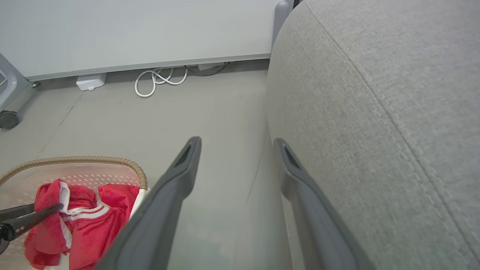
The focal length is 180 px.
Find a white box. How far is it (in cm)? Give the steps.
Position in the image: (90, 82)
Endpoints: (76, 84), (104, 81)
Span in the image = √((104 − 76)² + (84 − 81)²) = 28 px
Actual span ≈ 9.9 cm
Distance from the camera = focal length × actual span / span in the image = 180 × 9.9 / 28 = 63.6 cm
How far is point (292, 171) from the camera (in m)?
0.077
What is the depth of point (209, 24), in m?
0.555
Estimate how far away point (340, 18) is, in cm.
20.3
